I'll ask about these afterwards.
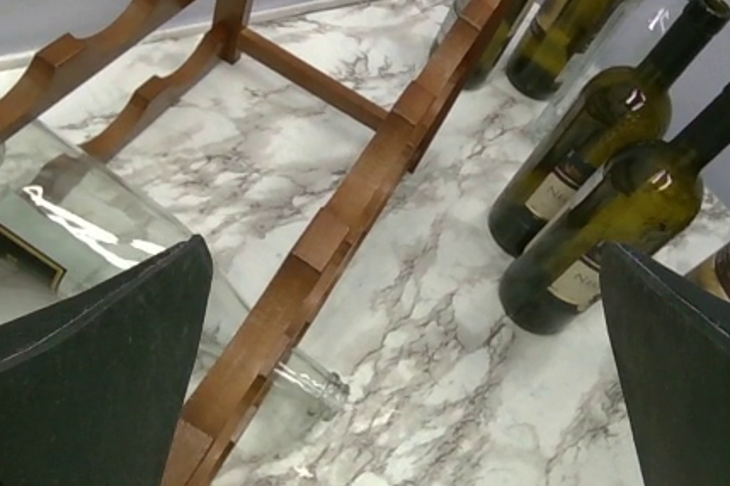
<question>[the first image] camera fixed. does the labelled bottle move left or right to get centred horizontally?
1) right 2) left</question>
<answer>2) left</answer>
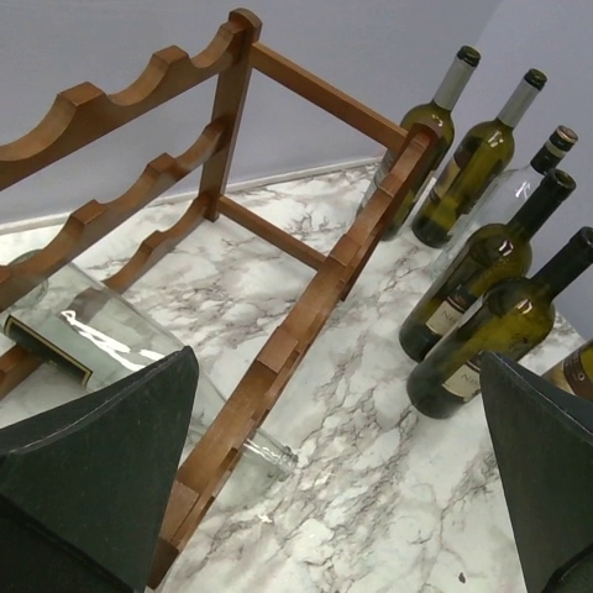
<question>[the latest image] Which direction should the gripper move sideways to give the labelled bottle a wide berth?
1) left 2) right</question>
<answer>1) left</answer>
